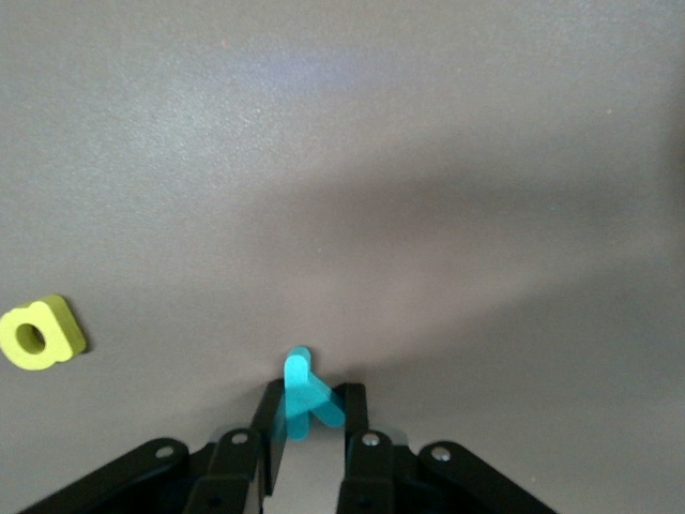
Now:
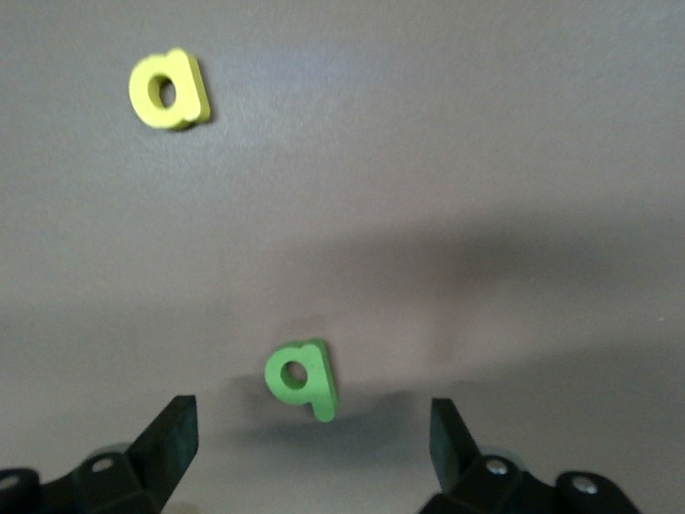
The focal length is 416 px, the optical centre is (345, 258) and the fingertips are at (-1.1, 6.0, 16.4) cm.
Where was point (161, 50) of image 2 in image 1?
[22, 301]
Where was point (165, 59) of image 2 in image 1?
[27, 310]
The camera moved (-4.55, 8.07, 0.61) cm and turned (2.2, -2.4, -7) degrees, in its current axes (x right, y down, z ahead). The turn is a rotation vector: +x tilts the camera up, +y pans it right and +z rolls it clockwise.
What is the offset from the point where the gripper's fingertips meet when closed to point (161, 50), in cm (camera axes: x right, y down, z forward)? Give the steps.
In image 1: (22, 301)
Lens distortion: small
Corrected for the turn = (22, 301) rotated by (-2.2, 2.4, 7) degrees = (45, 278)
Shift in y = 278 - 50 = 228 px
Pixels from centre = 278 - 258 = 20 px
Depth = (focal length * move down - pixels from centre * move ahead) / shift = (416 * 8.07 - 20 * 0.61) / 228 = (3357.12 - 12.2) / 228 = 3344.92 / 228 = 14.7 cm
Right of the camera = (x - centre x) * depth / focal length = (161 - 345) * 14.7 / 416 = -6.5 cm
Down from the camera = (y - centre y) * depth / focal length = (50 - 258) * 14.7 / 416 = -7.3 cm
Offset = (right, down, depth) - fingertips = (-6.5, -7.3, 14.7) - (-1.1, 6.0, 16.4) = (-5.4, -13.3, -1.7) cm
Between the fingers? no
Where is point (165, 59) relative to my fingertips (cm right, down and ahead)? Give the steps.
In image 1: (27, 310)
Lens distortion: small
Corrected for the turn = (27, 310) rotated by (-2.2, 2.4, 7) degrees = (48, 287)
Shift in y = 287 - 59 = 228 px
Pixels from centre = 287 - 258 = 29 px
Depth = (focal length * move down - pixels from centre * move ahead) / shift = (416 * 8.07 - 29 * 0.61) / 228 = (3357.12 - 17.69) / 228 = 3339.43 / 228 = 14.6 cm
Right of the camera = (x - centre x) * depth / focal length = (165 - 345) * 14.6 / 416 = -6.3 cm
Down from the camera = (y - centre y) * depth / focal length = (59 - 258) * 14.6 / 416 = -7.0 cm
Offset = (right, down, depth) - fingertips = (-6.3, -7.0, 14.6) - (-1.1, 6.0, 16.4) = (-5.2, -13.0, -1.8) cm
Between the fingers? no
